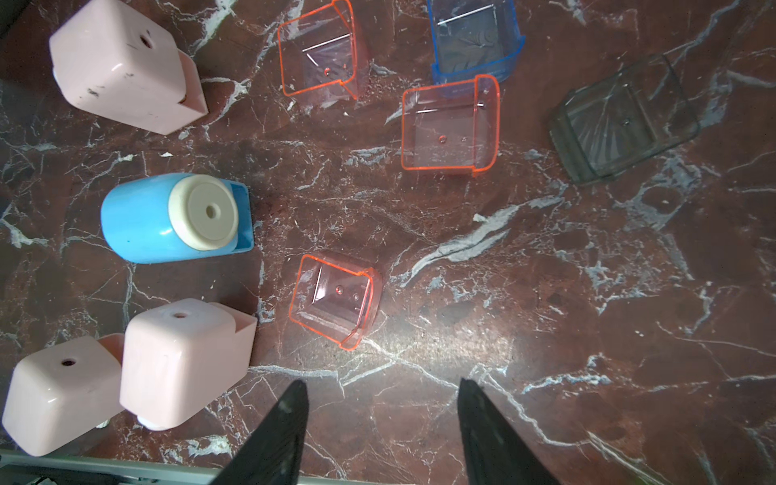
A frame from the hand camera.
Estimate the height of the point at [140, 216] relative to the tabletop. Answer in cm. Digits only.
8.4
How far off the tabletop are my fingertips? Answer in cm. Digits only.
12.5
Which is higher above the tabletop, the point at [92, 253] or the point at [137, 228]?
point at [137, 228]
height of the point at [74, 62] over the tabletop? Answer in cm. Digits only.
7.9
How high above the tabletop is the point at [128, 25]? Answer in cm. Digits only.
7.0
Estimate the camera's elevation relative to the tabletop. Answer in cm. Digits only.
21.6
